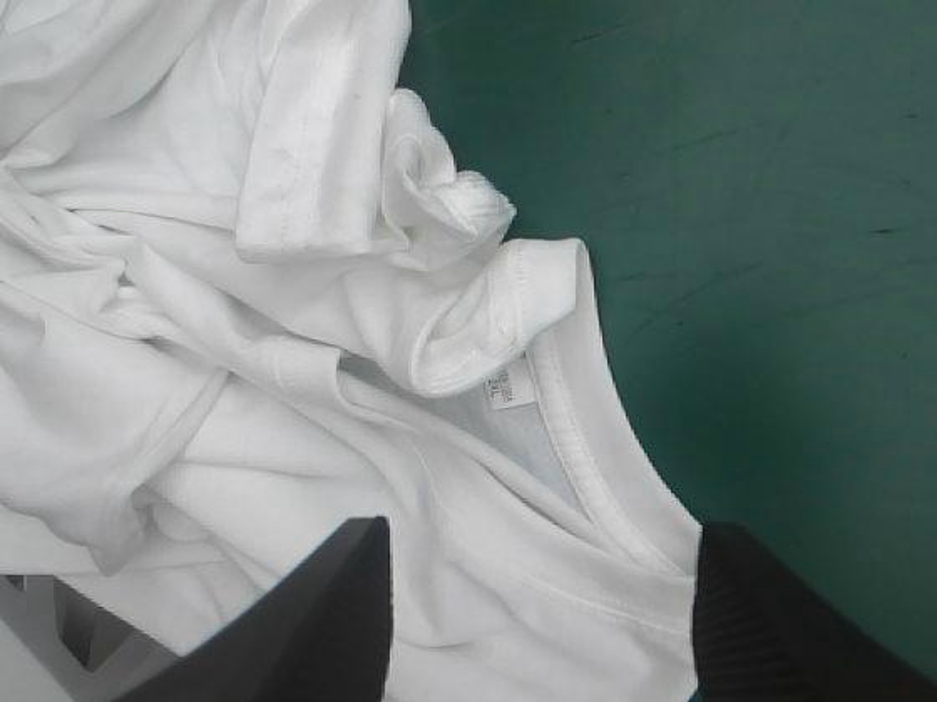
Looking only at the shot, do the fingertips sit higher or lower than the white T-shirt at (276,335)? The fingertips are lower in the shot.
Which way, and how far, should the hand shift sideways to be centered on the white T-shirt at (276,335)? Roughly 0.087 meters to the left for the white T-shirt at (276,335).
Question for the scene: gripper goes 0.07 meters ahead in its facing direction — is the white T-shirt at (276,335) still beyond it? Yep
